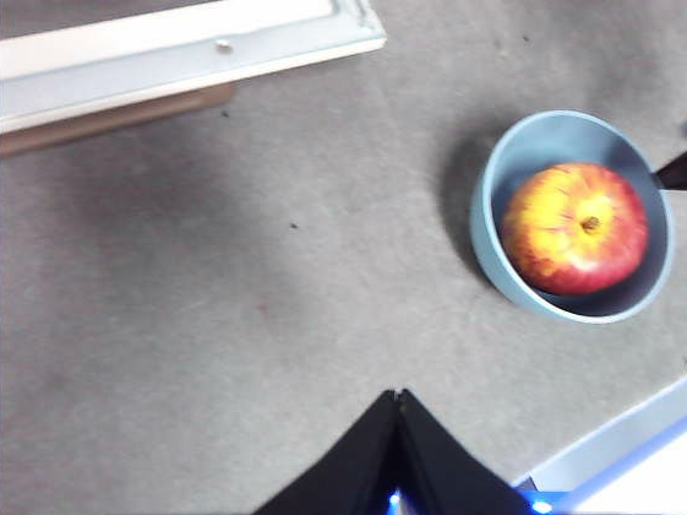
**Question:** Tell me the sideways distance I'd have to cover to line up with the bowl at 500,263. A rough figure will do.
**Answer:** Should be 5 cm right.

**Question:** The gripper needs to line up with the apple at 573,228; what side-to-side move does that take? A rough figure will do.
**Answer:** It comes to 9 cm right.

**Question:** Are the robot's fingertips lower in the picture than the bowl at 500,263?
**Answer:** Yes.

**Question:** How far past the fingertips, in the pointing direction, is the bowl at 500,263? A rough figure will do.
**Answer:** It's 16 cm.

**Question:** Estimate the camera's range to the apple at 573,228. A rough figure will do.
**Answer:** Somewhere near 29 cm.

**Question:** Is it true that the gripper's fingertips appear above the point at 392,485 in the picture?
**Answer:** Yes.

